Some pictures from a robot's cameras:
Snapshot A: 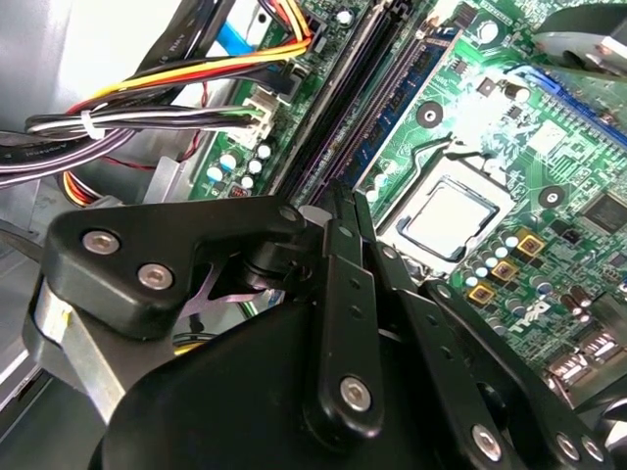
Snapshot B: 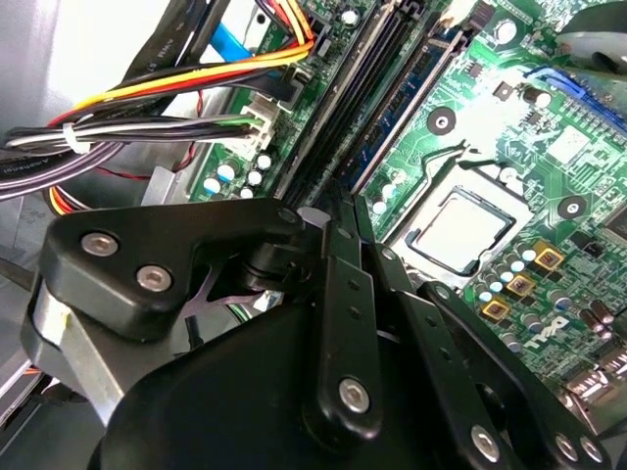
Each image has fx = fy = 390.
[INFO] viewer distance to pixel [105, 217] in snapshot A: 8.1 centimetres
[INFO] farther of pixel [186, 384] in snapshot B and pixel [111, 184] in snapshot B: pixel [111, 184] in snapshot B
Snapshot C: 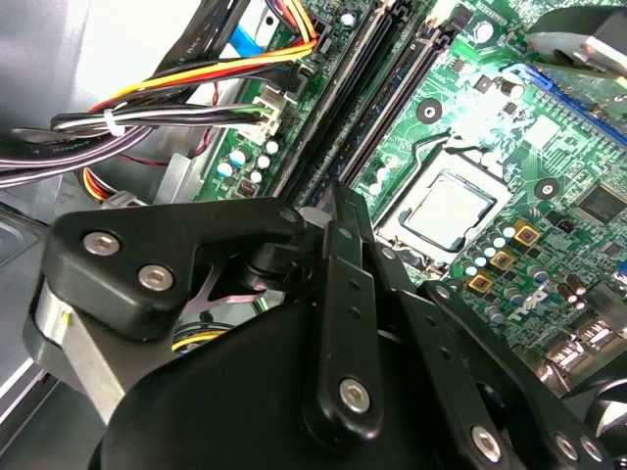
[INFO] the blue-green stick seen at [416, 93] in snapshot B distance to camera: 15.1 centimetres
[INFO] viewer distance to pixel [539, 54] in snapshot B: 14.8 centimetres
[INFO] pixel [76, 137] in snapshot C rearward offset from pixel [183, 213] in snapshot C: 4.9 centimetres
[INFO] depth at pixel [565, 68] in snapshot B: 13.6 centimetres
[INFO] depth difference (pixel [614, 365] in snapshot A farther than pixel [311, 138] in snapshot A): 3.2 centimetres
